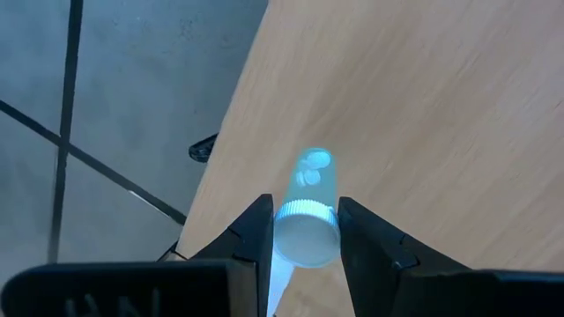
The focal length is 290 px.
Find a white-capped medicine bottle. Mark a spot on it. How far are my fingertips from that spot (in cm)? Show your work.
Where the fingertips would meet: pixel (311, 211), depth ≈ 11.0 cm
White-capped medicine bottle: pixel (307, 221), depth ≈ 9.2 cm
Forward = object depth − fingertip depth = 9.2 − 11.0 = -1.8 cm
Right of the fingertips ≈ -0.3 cm
Down from the fingertips ≈ 0.0 cm
Total distance = √(forward² + right² + down²) = √((-1.8)² + (-0.3)² + 0.0²) = 1.8 cm
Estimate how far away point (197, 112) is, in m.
1.31
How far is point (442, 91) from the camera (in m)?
0.14
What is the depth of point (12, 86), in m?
1.67
